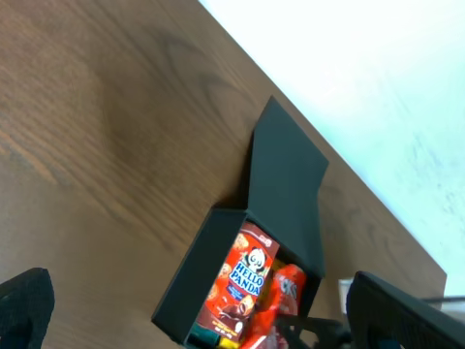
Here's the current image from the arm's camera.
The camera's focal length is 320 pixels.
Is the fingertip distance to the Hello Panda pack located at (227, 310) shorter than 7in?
no

